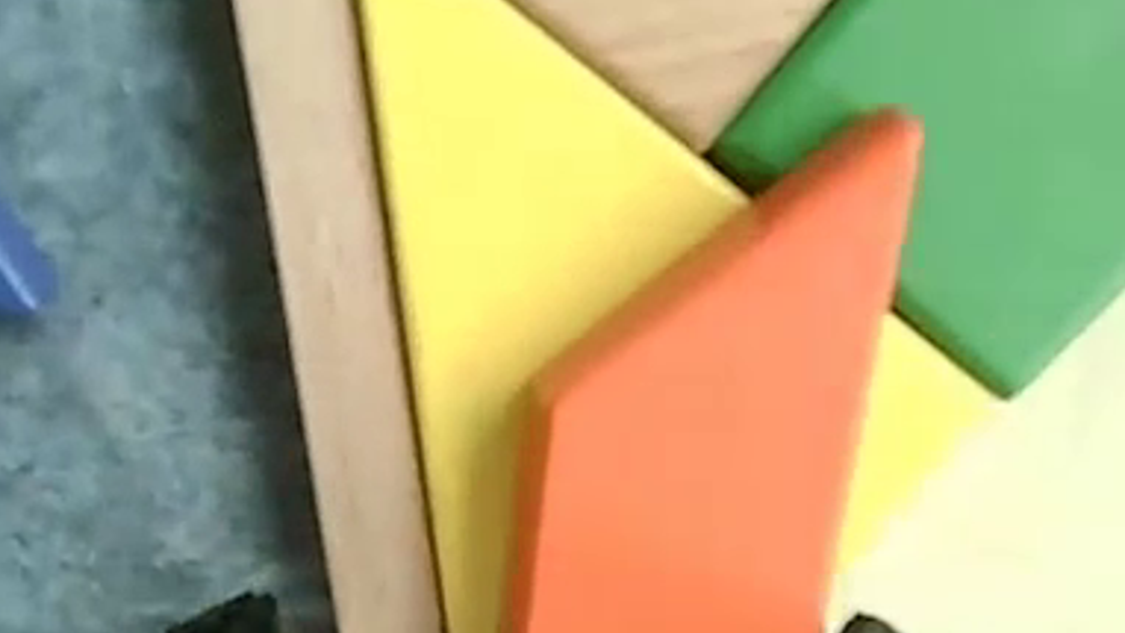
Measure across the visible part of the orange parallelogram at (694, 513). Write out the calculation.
Physical size ≈ 2.8 cm
Edges: (523, 478), (837, 543)
Size in the image = sqrt((837 - 523)^2 + (543 - 478)^2) = 321 px
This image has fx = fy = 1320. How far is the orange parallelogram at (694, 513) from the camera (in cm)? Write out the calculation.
Depth = focal length * physical size / size in the image = 1320 * 2.8 / 321 = 11.5 cm
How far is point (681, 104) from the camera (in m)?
0.10
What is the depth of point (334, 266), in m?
0.11
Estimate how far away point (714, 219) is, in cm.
10.7
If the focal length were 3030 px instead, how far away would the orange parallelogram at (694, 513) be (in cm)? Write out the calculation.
Depth = focal length * physical size / size in the image = 3030 * 2.8 / 321 = 26.4 cm
